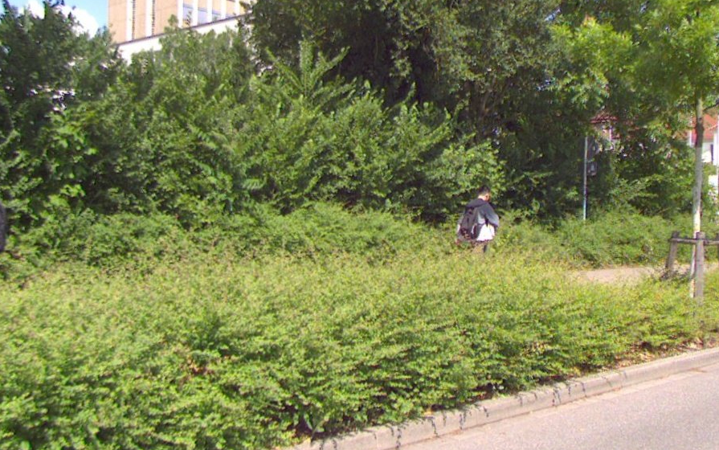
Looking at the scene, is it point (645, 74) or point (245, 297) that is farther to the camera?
point (645, 74)

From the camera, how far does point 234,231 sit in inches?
475

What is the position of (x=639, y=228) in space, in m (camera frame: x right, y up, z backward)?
(7.03, -0.09, -20.33)

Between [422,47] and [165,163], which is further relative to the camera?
[422,47]

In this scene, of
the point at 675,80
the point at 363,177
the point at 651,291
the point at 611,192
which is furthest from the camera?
the point at 611,192

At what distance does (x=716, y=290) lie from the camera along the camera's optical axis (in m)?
10.5

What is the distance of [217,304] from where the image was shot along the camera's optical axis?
4.87 m

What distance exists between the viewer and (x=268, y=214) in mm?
13246

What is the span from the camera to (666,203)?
24899mm

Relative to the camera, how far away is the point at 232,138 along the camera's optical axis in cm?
1270

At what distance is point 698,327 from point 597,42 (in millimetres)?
3454

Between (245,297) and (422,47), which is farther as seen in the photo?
(422,47)

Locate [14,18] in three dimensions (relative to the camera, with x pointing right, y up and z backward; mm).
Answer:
(-4893, 2825, -11112)

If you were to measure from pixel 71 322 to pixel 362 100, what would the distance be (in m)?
11.5

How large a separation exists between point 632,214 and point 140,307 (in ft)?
61.7

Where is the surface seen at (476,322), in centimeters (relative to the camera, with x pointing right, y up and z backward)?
(87, -70, -596)

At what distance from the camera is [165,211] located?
470 inches

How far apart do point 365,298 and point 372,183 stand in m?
9.43

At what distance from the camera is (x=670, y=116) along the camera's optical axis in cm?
2282

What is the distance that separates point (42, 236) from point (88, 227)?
0.66 m

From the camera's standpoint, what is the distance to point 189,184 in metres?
12.3

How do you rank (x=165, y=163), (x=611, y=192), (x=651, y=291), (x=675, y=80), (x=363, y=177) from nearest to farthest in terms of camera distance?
(x=651, y=291)
(x=675, y=80)
(x=165, y=163)
(x=363, y=177)
(x=611, y=192)

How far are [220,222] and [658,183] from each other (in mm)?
16162
